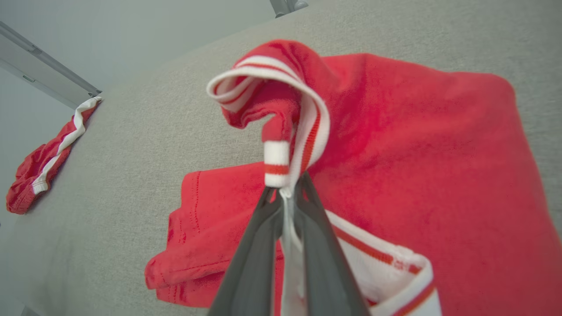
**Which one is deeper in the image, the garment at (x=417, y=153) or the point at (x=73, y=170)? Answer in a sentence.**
Of the two, the point at (x=73, y=170) and the garment at (x=417, y=153), the farther is the point at (x=73, y=170).

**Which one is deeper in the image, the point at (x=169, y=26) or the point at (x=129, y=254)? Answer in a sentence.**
Of the two, the point at (x=129, y=254) and the point at (x=169, y=26), the farther is the point at (x=169, y=26).

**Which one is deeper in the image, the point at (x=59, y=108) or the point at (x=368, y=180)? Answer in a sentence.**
Of the two, the point at (x=368, y=180) and the point at (x=59, y=108), the farther is the point at (x=59, y=108).

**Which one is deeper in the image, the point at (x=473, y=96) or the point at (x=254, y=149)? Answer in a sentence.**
Of the two, the point at (x=254, y=149) and the point at (x=473, y=96), the farther is the point at (x=254, y=149).

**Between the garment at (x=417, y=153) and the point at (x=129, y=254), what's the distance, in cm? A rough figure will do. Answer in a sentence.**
Taking depth into account, the garment at (x=417, y=153) and the point at (x=129, y=254) are 29 centimetres apart.

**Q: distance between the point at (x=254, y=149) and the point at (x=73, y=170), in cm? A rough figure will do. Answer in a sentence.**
In the real scene, the point at (x=254, y=149) and the point at (x=73, y=170) are separated by 38 centimetres, point to point.

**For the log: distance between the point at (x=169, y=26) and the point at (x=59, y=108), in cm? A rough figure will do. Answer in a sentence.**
From the point at (x=169, y=26) to the point at (x=59, y=108) it is 66 centimetres.

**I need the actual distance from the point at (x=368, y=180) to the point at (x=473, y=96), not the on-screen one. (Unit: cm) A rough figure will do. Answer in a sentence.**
The vector from the point at (x=368, y=180) to the point at (x=473, y=96) has a length of 9 centimetres.

